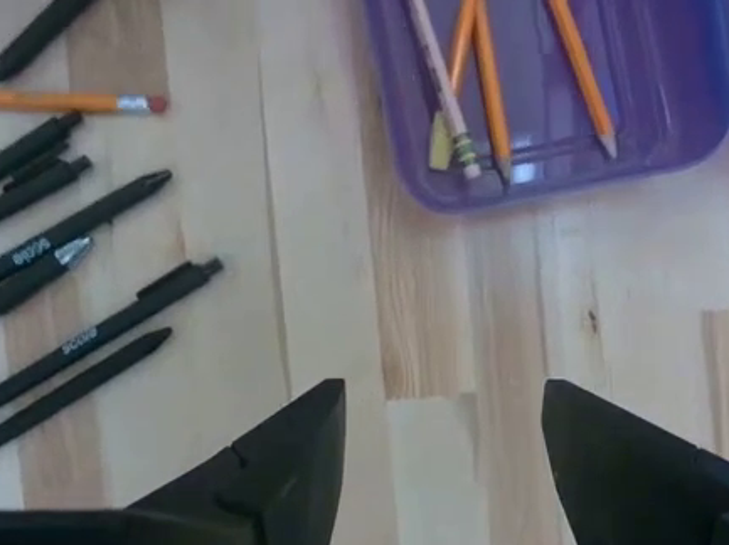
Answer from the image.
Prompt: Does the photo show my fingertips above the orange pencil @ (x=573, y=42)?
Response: No.

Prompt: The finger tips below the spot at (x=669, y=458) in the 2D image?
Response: No.

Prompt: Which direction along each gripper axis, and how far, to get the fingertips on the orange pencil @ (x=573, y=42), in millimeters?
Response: 71 mm right, 81 mm up and 180 mm forward to get there.

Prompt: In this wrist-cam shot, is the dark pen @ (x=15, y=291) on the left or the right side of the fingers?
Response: Left, no doubt.

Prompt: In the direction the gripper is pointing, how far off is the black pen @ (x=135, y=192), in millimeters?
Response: 157 mm in the pointing direction.

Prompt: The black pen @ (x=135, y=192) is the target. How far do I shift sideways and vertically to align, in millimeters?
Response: 130 mm left and 16 mm up to line up with the black pen @ (x=135, y=192).

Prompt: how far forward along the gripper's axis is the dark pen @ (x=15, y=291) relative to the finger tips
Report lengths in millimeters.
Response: 140 mm more.

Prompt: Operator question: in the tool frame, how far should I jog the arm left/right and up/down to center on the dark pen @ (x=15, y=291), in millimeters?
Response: The alignment correction needed for the dark pen @ (x=15, y=291) in the gripper frame is 185 mm left and 26 mm down.

